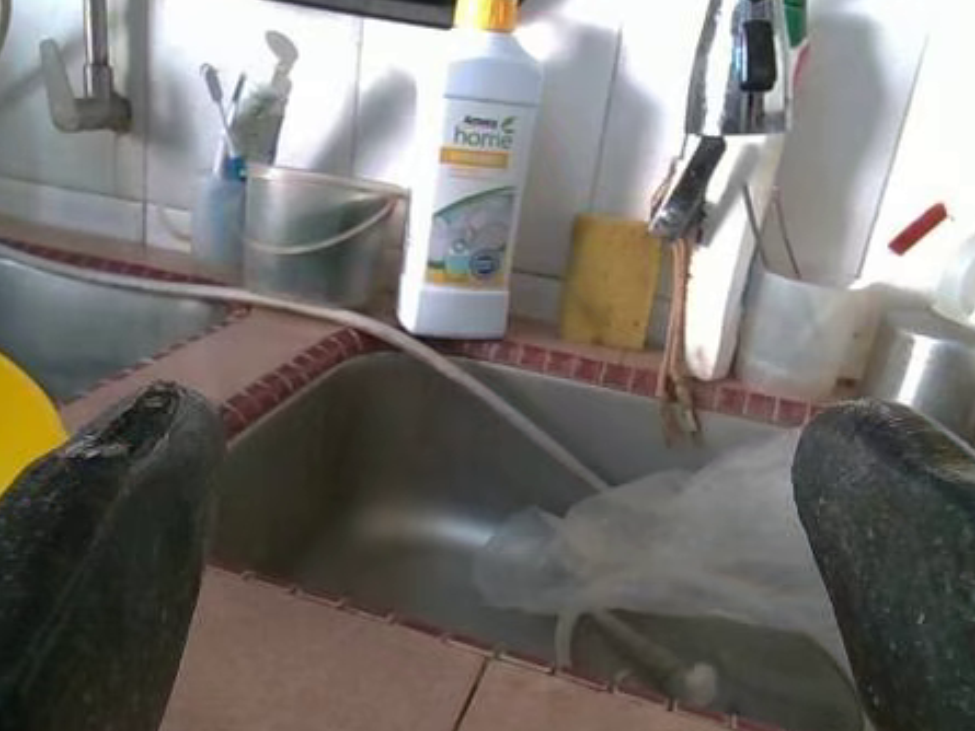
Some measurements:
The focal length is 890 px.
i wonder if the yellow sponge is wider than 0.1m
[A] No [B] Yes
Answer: [A]
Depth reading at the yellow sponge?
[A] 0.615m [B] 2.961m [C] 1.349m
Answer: [A]
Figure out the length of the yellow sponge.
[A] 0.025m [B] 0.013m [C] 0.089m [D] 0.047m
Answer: [C]
